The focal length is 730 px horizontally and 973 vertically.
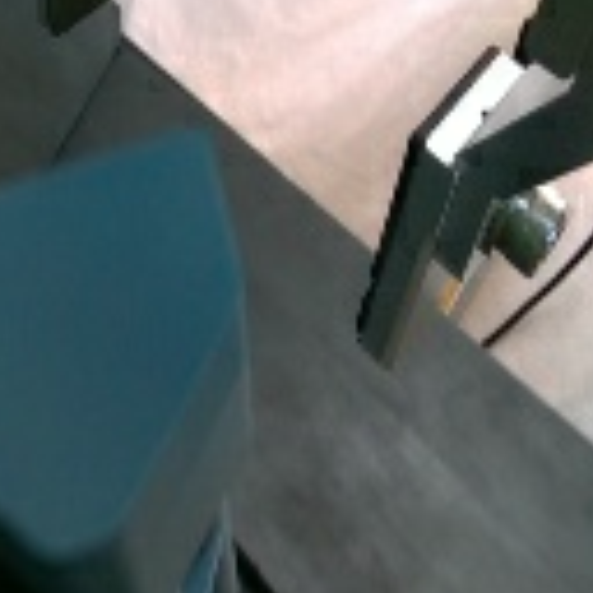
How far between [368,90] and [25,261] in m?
0.538

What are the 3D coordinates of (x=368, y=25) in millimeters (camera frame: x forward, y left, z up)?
(658, -61, 180)

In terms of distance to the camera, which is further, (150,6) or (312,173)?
(150,6)

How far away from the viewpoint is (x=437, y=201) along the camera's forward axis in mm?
113

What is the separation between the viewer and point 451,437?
44.6 centimetres

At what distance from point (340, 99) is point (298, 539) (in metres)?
0.341

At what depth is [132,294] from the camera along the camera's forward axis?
122mm

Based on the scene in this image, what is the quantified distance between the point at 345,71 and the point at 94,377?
56.5cm

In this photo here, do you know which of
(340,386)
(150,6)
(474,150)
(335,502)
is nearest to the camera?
(474,150)

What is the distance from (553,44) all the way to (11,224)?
91 millimetres

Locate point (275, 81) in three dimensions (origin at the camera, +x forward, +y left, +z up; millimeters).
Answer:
(683, 21, 151)

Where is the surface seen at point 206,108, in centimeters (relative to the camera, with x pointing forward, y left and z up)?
(58.5, 7.4, 11.4)

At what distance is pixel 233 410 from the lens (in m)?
0.137

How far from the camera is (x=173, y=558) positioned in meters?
0.131

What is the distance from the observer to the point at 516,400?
0.470 meters

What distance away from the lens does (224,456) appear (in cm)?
14.1

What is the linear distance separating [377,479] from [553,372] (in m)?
0.202

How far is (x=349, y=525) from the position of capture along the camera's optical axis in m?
0.403

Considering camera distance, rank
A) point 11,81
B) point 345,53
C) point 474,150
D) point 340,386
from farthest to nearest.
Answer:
point 345,53
point 11,81
point 340,386
point 474,150

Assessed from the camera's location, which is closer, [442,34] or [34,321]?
[34,321]

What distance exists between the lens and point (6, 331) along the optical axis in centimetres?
11.9

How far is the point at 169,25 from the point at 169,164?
2.156 feet

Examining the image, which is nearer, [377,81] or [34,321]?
[34,321]
